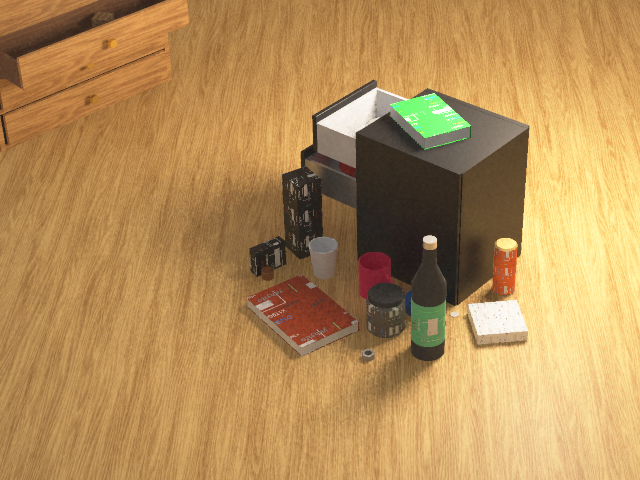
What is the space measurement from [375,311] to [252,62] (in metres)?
1.416

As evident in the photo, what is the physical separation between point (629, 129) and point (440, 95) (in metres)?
0.802

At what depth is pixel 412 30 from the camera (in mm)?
4442

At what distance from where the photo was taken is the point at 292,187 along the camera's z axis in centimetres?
331.3

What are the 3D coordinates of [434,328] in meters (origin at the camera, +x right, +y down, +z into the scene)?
(0.250, 0.193, 3.028)

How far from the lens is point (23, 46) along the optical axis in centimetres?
384.5

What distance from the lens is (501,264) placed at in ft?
10.555

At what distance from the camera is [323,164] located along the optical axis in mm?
3455

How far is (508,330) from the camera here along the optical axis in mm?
3116

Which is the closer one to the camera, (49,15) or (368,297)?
(368,297)

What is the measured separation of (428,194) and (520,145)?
0.835ft

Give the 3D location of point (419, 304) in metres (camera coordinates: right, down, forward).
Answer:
(0.215, 0.139, 2.998)

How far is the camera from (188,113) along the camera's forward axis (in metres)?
4.034

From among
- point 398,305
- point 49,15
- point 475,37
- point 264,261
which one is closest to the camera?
point 398,305

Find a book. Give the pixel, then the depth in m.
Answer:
[302, 314], 3.188 m

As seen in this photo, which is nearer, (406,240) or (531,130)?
(406,240)

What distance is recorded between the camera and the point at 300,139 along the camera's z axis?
12.774ft

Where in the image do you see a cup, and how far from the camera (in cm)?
(323,256), 329.3 cm

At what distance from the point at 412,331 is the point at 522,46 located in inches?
61.45
